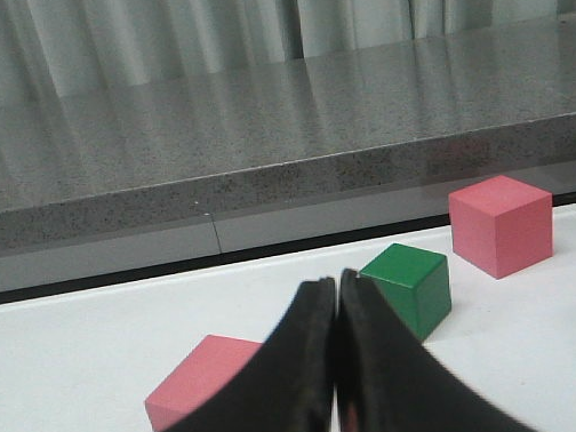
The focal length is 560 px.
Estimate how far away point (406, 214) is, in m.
0.562
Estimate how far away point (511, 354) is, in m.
0.383
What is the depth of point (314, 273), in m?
0.512
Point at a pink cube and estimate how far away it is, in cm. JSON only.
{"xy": [501, 216], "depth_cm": 44.5}
